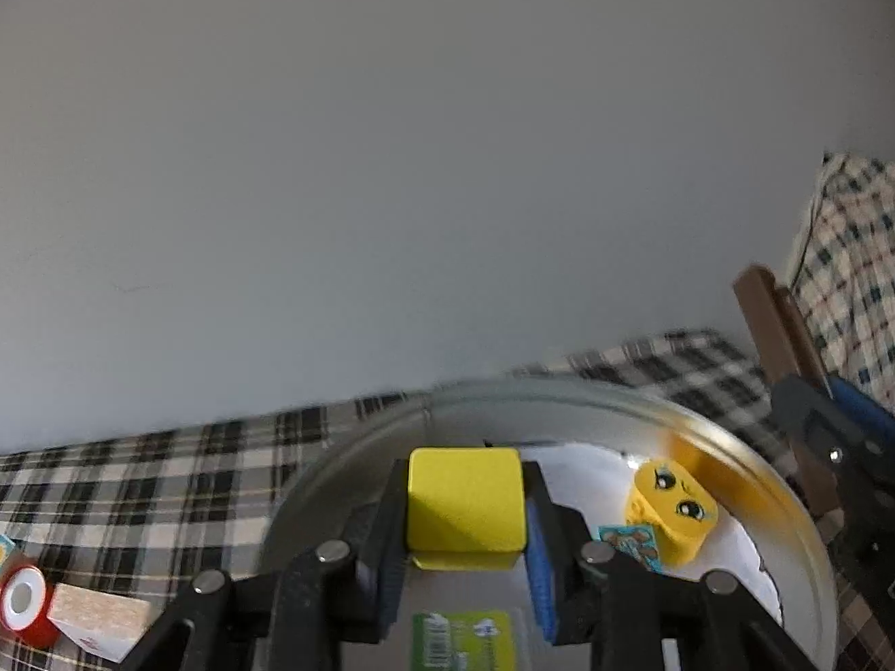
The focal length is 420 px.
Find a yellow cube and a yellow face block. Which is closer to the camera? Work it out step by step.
Yellow cube: at (464, 506), depth ≈ 9.8 cm
Yellow face block: at (673, 513), depth ≈ 19.8 cm
Comparison: 9.8 < 19.8
Closer to the camera: yellow cube
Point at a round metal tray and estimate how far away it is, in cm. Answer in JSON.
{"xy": [736, 442], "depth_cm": 20.1}
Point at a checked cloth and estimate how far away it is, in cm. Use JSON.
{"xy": [138, 483], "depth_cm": 24.3}
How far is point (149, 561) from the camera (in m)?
0.188
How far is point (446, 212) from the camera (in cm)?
30.1
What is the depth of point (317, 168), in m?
0.254
